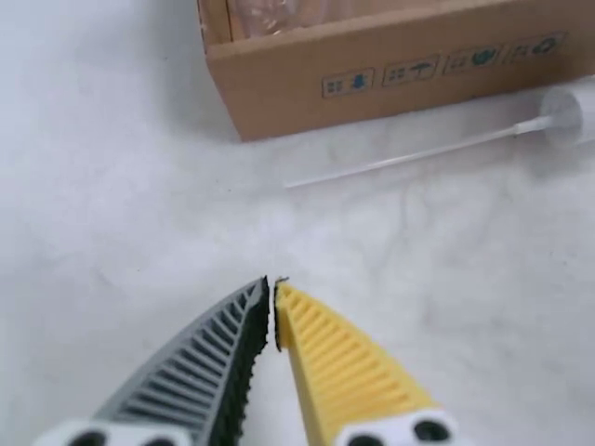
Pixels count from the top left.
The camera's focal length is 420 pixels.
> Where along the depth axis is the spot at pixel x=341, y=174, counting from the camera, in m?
0.234 metres
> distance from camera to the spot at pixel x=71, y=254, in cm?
23.8 centimetres
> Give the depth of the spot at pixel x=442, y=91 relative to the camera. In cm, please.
22.3 centimetres
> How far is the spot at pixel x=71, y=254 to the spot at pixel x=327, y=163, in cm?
15.4 centimetres
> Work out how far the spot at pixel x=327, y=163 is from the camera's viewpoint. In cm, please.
23.8 centimetres
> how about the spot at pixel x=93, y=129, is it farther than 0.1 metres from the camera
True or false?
true
